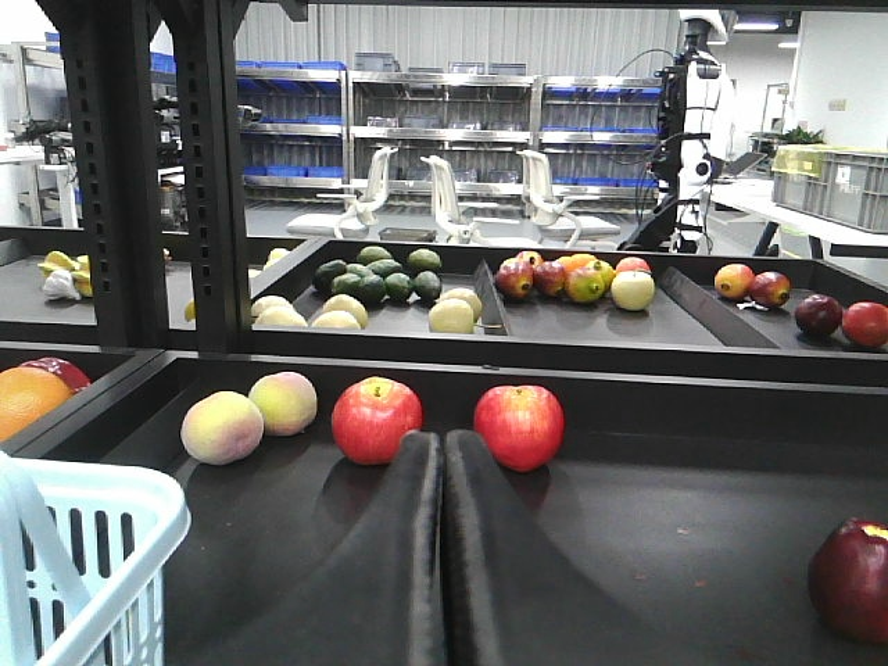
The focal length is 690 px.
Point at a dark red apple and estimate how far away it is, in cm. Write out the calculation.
Position in the image: (849, 568)
Opposite edges: (847, 521), (847, 636)
Apparent span = 636 - 521 = 115 px
Actual span ≈ 8.0 cm
Distance from the camera = focal length × actual span / apparent span = 690 × 8.0 / 115 = 48.0 cm
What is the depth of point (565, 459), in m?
0.76
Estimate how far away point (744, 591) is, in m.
0.56
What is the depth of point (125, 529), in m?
0.42
